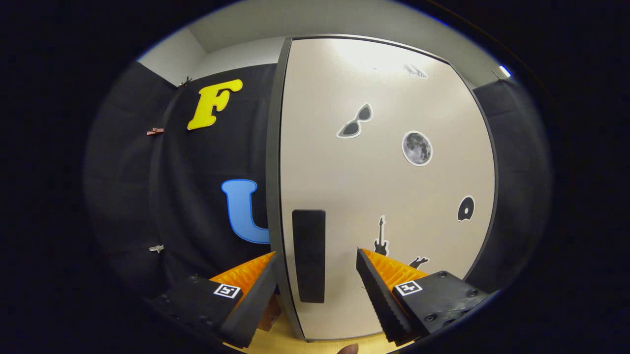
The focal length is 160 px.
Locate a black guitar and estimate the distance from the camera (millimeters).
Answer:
(379,243), 163 millimeters

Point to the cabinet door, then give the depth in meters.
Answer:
[389,196], 0.164 meters

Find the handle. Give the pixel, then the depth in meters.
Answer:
[309,255], 0.162 meters

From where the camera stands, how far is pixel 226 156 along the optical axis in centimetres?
60.4

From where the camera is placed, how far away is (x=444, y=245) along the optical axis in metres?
0.162

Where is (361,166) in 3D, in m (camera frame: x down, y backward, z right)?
(-0.020, -0.164, 0.044)

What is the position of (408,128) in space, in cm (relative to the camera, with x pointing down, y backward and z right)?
(-7.7, -16.3, 10.8)

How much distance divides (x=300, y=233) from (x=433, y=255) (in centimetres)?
19.0

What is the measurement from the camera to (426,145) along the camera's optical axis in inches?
6.40

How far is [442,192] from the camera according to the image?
0.162 metres

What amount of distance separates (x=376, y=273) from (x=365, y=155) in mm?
130

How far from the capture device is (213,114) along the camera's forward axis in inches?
23.28

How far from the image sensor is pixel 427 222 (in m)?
0.163

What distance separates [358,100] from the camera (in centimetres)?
16.4

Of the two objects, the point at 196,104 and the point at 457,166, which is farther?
the point at 196,104

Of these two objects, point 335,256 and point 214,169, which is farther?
point 214,169

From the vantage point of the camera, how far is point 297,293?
0.160m

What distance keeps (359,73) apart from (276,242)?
0.862ft

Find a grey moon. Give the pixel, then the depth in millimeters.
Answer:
(417, 148), 163 millimeters

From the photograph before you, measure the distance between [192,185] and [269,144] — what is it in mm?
699
